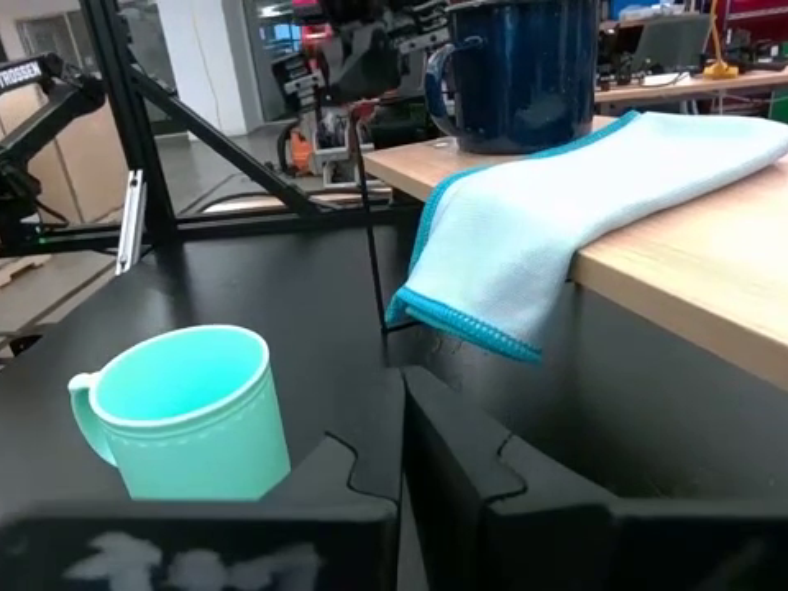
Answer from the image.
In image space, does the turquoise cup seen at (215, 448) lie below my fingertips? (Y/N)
Y.
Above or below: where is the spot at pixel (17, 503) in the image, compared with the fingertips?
In the image, the spot at pixel (17, 503) is below the fingertips.
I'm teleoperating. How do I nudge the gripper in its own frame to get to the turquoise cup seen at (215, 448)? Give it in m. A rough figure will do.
In the end effector's own frame, reaching the turquoise cup seen at (215, 448) takes a move of 0.07 metres left, 0.09 metres down and 0.10 metres forward.
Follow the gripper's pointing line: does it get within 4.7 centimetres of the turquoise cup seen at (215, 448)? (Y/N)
N
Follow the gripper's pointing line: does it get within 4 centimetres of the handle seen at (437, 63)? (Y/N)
N
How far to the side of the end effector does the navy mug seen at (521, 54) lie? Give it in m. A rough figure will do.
Roughly 0.09 metres right for the navy mug seen at (521, 54).
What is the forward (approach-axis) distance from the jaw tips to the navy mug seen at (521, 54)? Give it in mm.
243 millimetres.
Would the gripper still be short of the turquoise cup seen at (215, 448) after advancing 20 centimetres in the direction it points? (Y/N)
N
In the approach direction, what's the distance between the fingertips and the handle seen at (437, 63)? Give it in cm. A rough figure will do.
25 centimetres in the pointing direction.
